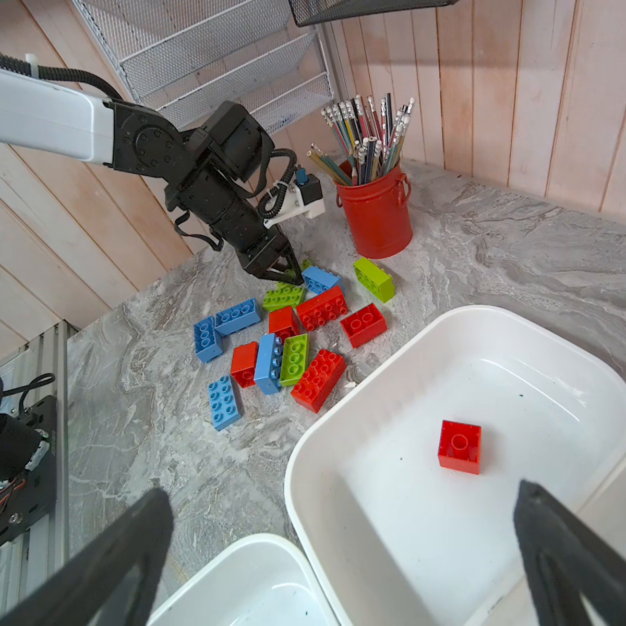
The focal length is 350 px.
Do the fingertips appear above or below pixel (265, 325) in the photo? In the photo, the fingertips are below pixel (265, 325).
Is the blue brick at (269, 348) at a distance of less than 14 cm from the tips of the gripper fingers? No.
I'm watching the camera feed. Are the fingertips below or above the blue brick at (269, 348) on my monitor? The fingertips appear below the blue brick at (269, 348) in the image.
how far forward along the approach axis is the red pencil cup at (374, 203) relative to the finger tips 16.2 in along the approach axis.
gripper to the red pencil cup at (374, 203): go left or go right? I'd say right.
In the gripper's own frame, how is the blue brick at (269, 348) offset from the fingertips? Shift 3.2 in to the left, 5.9 in down and 11.8 in forward.
